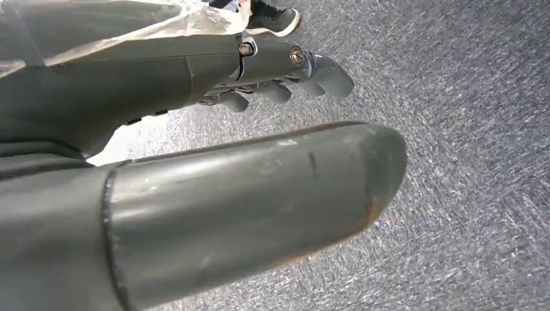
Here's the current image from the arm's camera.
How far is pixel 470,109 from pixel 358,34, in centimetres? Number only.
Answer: 34.1
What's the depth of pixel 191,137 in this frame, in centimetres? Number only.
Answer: 107.4
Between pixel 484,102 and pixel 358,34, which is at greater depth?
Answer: pixel 358,34
